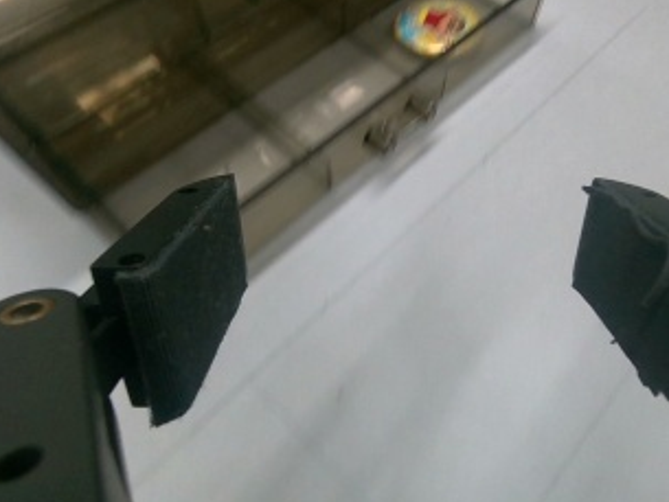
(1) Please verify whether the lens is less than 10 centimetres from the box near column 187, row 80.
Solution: no
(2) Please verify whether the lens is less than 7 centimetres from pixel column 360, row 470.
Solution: no
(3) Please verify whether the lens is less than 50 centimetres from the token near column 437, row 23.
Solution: yes
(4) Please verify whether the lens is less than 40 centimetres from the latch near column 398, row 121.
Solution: yes
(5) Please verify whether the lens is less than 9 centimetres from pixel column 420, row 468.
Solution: no
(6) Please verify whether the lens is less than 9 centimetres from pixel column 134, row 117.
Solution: no
